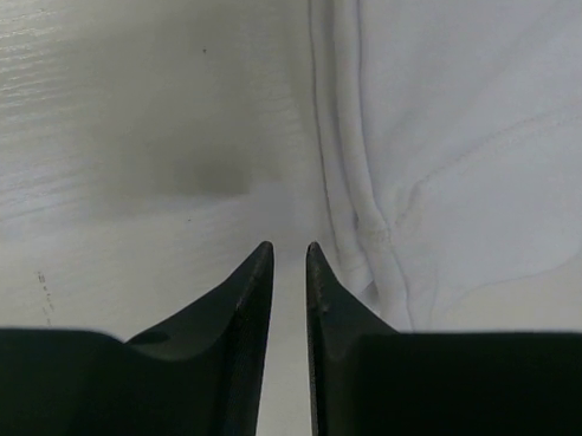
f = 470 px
Input: I'd like the distance from the camera to point (13, 418). [centimetres] Just the number.
Output: 3.1
Input: Depth ordering question: point (534, 227) in front of point (276, 212) relative to the camera? Yes or no?
Output: no
Input: Depth check: which is nearer the camera, point (299, 284) or point (269, 278)?
Output: point (269, 278)
Input: What is the depth value of point (86, 149), in centimetres? Just the number.
Output: 13.8
Input: Give me the range from the camera to point (427, 88). [centimetres] Just the number.
Output: 16.3
